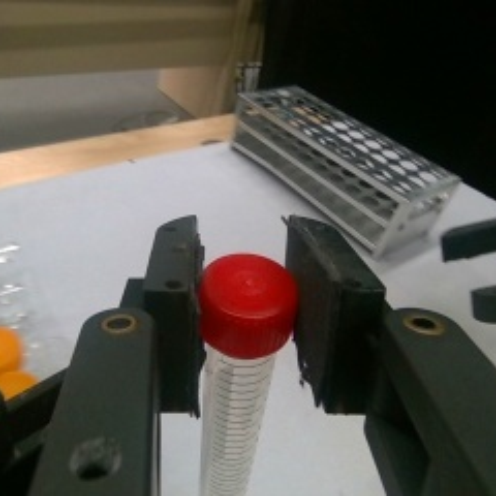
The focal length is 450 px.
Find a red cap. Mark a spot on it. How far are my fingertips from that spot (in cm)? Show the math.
Where the fingertips would meet: at (235, 255), depth: about 11.2 cm
Red cap: at (246, 286), depth: about 9.7 cm
Ahead = object depth - fingertip depth = 9.7 - 11.2 = -1.5 cm
Right of the fingertips: about 0.1 cm
Down from the fingertips: about 0.6 cm
Distance = sqrt(ahead^2 + right^2 + down^2) = sqrt((-1.5)^2 + 0.1^2 + 0.6^2) = 1.6 cm
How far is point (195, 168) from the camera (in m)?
0.53
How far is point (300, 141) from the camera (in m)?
0.52
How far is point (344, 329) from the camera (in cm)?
7.9
